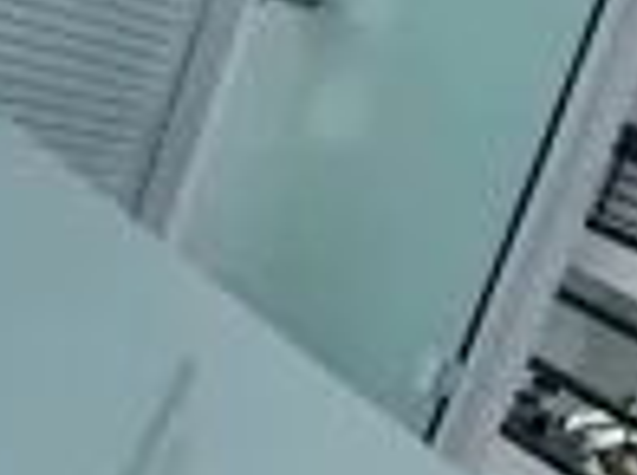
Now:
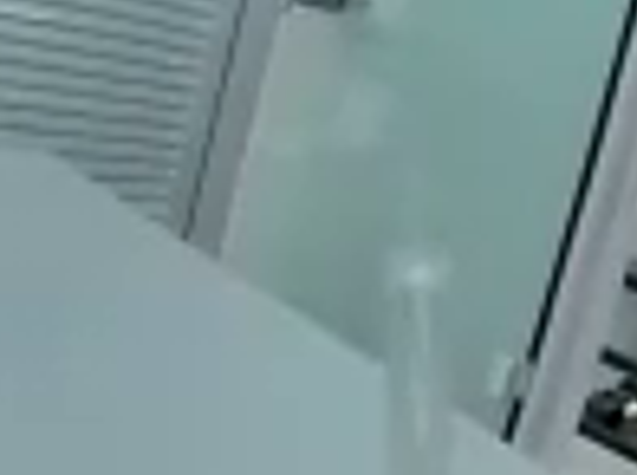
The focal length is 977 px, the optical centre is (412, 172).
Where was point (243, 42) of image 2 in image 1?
[208, 29]
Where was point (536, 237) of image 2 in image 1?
[474, 244]
